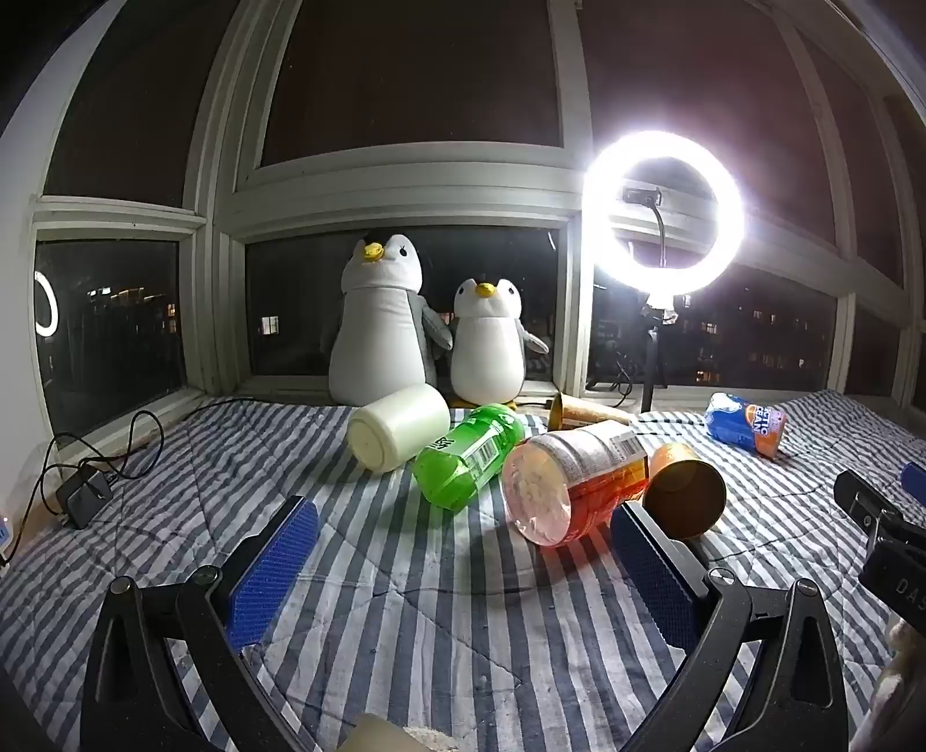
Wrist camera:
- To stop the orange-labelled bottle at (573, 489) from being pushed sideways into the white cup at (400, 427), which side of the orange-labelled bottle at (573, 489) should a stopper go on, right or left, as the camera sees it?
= left
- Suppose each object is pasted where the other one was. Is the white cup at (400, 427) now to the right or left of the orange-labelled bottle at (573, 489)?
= right
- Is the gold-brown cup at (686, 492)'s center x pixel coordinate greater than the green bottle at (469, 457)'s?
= yes
